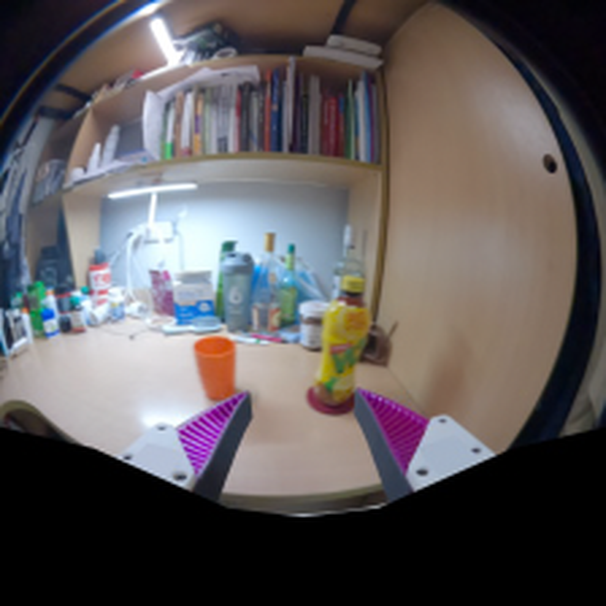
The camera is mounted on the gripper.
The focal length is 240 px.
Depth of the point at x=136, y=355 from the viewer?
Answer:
44.7 centimeters
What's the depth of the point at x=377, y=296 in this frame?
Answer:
57.2 centimeters
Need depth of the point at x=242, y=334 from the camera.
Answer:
62.9 centimeters
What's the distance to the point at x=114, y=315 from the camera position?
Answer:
57.4 centimeters
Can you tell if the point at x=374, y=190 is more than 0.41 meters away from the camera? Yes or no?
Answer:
Yes
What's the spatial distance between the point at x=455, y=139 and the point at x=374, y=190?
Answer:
29.4 centimeters
